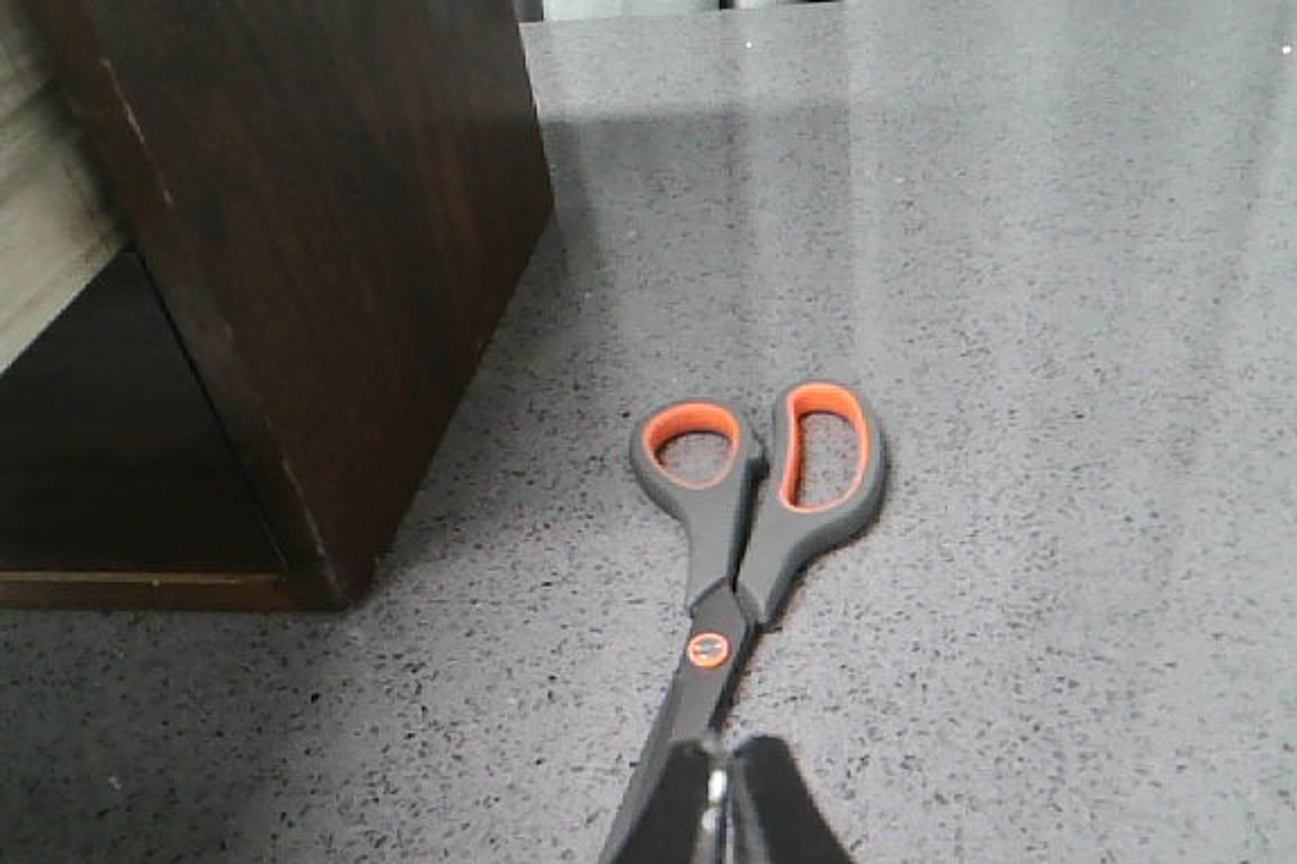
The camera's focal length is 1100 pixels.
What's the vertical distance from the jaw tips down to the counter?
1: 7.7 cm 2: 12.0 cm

2

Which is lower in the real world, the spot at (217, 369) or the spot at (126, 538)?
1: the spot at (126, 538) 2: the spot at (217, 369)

1

